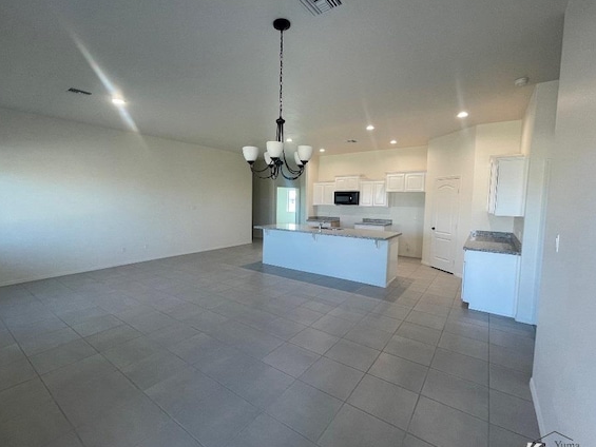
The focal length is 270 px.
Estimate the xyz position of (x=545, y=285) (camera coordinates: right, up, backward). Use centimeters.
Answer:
(181, -45, -206)

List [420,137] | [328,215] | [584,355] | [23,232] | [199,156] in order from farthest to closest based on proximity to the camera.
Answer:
[328,215] > [199,156] > [420,137] > [23,232] > [584,355]

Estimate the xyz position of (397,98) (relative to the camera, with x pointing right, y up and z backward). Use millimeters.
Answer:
(1369, 1744, -3787)

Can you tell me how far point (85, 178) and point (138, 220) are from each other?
1.37 m

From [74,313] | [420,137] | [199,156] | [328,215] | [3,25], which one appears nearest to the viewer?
[3,25]

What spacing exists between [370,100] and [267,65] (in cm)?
170

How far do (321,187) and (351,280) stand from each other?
4014 mm

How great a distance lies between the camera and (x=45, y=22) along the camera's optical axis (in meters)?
2.09

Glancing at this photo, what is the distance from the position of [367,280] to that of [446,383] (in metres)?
2.66

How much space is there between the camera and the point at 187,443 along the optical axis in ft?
5.43

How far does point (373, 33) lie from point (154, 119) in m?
4.19

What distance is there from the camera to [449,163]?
229 inches

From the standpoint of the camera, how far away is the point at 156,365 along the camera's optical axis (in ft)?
7.93

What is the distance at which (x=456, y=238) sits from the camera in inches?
219

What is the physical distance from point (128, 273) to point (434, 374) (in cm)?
542

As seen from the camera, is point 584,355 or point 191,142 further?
point 191,142

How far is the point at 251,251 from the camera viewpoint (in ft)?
25.7

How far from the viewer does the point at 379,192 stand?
7.44m

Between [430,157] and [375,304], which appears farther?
[430,157]

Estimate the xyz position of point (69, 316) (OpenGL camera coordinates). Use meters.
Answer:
(-2.92, -1.19, -3.31)

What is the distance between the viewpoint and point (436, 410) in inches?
79.4

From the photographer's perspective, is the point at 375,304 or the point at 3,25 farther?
the point at 375,304

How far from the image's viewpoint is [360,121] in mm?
4929
